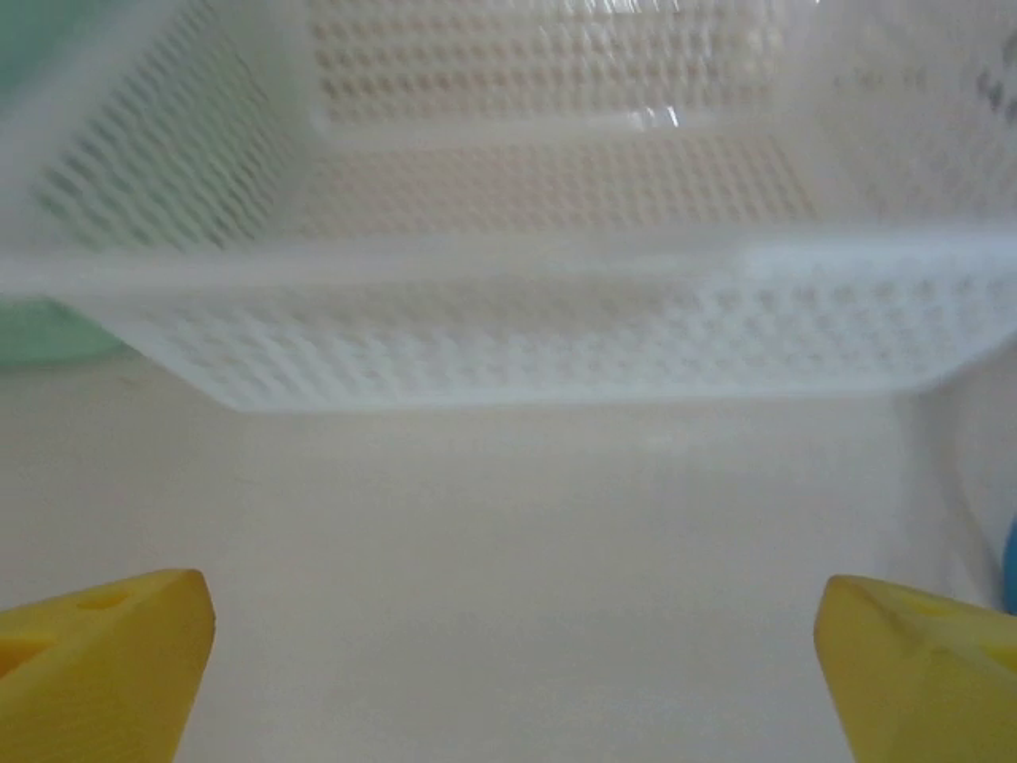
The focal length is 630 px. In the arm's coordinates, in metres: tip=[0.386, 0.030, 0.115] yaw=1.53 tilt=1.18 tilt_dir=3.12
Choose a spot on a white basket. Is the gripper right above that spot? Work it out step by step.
White basket: pixel (323, 202)
Where the gripper would land: (525, 746)
Offset right in the picture ≈ -0.102 m
Offset up in the picture ≈ 0.245 m
Picture right, in the arm's axes = (cos(yaw), sin(yaw)) = (cos(1.53), sin(1.53)) = (0.041, 0.999)
Picture up, in the arm's axes = (-sin(yaw), cos(yaw)) = (-0.999, 0.041)
Move = offset right * picture right + offset up * picture up = -0.102 * (0.041, 0.999) + 0.245 * (-0.999, 0.041) = (-0.249, -0.092) m
New position = tip + move = (0.386, 0.030) + (-0.249, -0.092) = (0.137, -0.062) m
Distance to move = sqrt((-0.249)^2 + (-0.092)^2) = 0.265 m
Lined up (within 0.02 m)? 0.265 >= 0.02, so no
